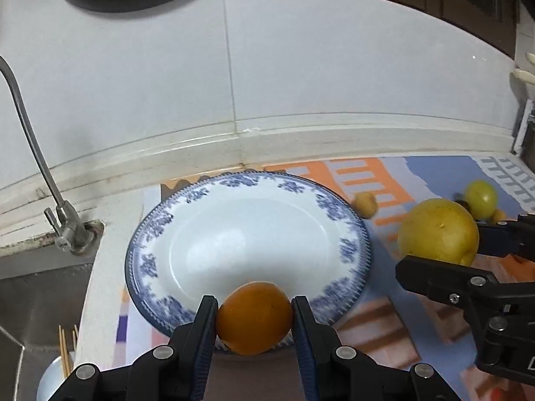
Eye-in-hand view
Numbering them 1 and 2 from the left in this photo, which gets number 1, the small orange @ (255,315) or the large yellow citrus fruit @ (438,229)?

the small orange

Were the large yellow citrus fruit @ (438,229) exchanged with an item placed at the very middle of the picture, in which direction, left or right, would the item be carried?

right

